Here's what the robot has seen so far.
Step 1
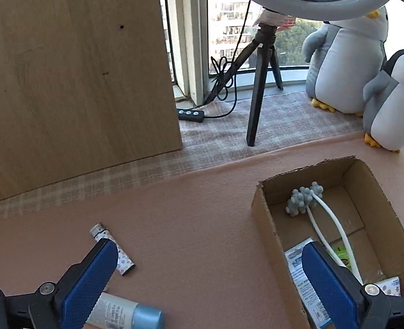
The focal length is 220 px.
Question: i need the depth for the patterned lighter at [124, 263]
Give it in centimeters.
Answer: approximately 25.2 cm

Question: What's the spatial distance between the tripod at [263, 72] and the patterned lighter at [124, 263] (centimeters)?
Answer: approximately 34.4 cm

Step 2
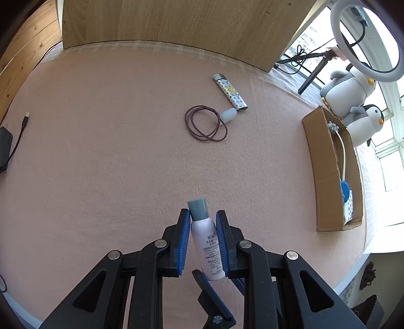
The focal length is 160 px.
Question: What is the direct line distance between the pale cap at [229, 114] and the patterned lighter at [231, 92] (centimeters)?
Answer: approximately 5.4 cm

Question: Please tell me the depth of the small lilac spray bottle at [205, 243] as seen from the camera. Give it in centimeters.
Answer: approximately 10.6 cm

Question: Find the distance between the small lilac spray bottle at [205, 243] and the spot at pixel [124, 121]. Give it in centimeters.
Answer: approximately 17.5 cm

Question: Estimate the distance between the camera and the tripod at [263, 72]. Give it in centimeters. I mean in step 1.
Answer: approximately 32.5 cm

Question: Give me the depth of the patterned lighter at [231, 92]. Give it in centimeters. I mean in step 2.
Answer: approximately 23.5 cm

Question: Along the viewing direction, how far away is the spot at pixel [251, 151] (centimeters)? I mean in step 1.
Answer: approximately 36.6 cm

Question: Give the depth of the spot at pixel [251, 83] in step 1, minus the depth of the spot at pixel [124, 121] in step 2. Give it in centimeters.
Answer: 29.2 cm

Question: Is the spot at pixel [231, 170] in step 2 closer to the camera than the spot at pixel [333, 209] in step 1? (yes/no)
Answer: yes

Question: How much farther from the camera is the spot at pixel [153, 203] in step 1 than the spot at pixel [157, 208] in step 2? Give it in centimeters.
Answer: 15.2 cm

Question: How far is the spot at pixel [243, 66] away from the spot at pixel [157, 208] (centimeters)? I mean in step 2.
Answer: approximately 34.2 cm

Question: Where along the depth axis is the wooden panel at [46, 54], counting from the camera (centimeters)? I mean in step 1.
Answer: approximately 21.2 cm

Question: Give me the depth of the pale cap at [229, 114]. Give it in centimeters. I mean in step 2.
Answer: approximately 21.5 cm

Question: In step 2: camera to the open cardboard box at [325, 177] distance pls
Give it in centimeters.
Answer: approximately 22.4 cm

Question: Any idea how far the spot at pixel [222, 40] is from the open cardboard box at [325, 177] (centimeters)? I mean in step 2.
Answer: approximately 34.8 cm

